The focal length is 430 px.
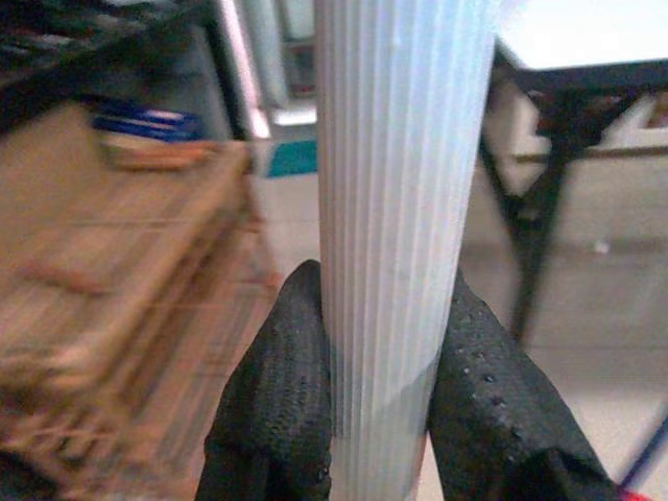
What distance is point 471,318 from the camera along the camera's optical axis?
0.07 m

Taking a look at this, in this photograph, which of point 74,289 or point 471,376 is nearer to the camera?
point 471,376

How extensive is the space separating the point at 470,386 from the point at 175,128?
3.616 ft

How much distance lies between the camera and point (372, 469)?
8.5 cm

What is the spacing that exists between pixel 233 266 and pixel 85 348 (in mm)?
407

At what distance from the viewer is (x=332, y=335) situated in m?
0.07

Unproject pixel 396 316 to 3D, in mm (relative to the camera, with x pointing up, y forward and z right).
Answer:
(-11, 64, 10)

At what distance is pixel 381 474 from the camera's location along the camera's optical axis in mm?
85

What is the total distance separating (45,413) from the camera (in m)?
0.61

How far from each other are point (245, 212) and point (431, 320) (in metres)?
0.98

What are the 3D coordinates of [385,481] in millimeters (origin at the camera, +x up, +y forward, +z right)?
(-49, 87, 11)

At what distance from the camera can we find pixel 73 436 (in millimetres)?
598

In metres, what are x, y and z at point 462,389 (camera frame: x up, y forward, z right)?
(-0.021, 0.063, 0.020)

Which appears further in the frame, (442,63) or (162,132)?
(162,132)

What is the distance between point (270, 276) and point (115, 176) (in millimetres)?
408

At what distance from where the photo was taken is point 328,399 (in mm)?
66

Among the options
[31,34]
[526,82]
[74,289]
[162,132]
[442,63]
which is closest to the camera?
[442,63]

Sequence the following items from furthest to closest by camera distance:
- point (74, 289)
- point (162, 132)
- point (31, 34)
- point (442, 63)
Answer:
1. point (162, 132)
2. point (31, 34)
3. point (74, 289)
4. point (442, 63)

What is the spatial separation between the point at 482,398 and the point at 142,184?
2.890 ft

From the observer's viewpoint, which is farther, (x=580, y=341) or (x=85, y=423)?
(x=580, y=341)

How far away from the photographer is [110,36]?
92.3cm

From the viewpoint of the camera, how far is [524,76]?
0.33m

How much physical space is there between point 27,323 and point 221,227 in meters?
0.52
